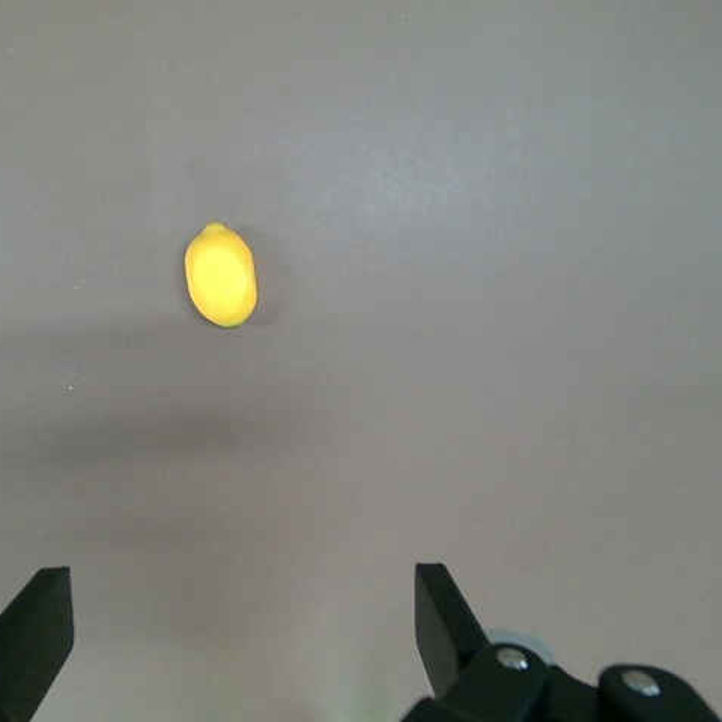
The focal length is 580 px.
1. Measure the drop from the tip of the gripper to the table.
I'd estimate 40.1 cm.
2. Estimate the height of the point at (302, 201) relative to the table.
Its height is 0.0 cm.
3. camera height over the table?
The camera is at 54.9 cm.
